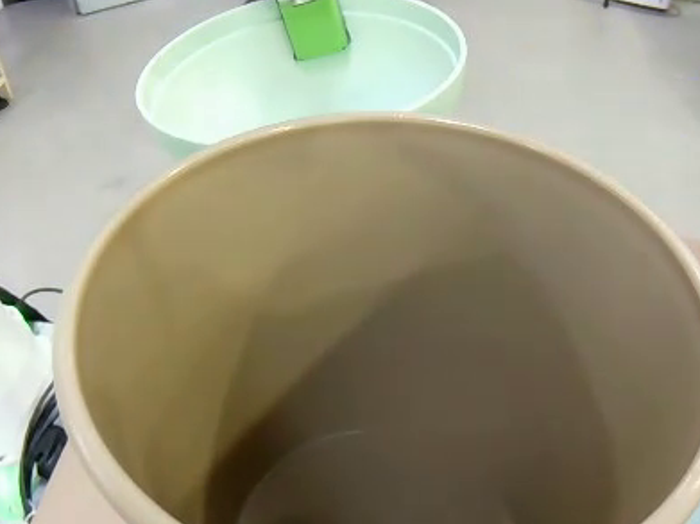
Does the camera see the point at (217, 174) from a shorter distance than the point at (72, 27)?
Yep.
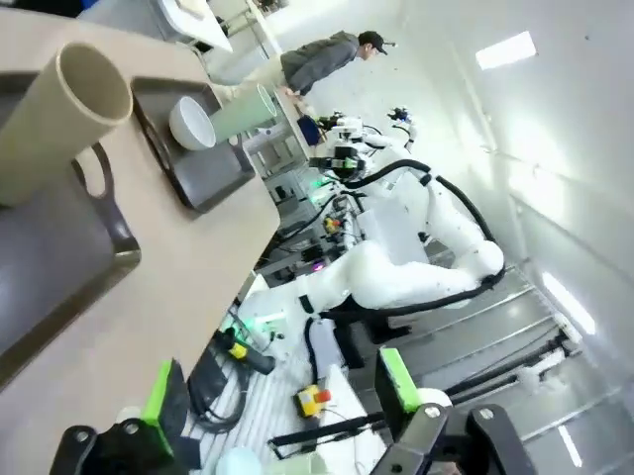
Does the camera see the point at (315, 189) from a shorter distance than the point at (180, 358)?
Nope.
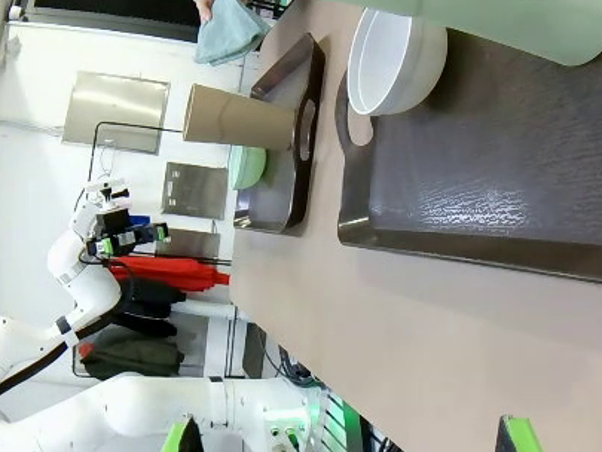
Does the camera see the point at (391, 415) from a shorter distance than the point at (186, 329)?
Yep.
